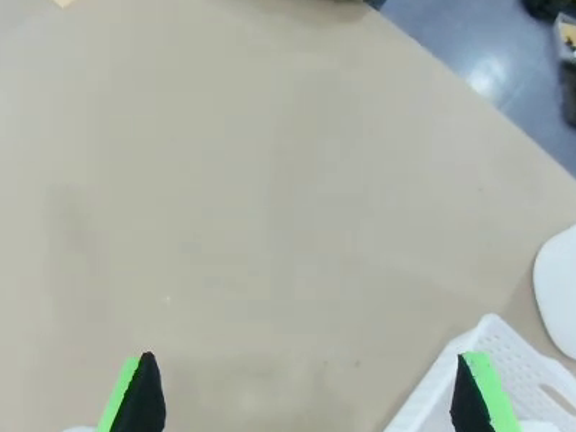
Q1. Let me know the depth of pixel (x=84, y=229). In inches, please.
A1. 16.3in

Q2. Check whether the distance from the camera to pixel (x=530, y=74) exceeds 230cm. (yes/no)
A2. no

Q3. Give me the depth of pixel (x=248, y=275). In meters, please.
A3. 0.423m

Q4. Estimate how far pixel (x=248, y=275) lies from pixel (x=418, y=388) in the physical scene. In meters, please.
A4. 0.167m

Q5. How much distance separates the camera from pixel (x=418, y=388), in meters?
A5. 0.402m

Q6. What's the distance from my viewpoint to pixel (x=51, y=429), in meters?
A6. 0.359m

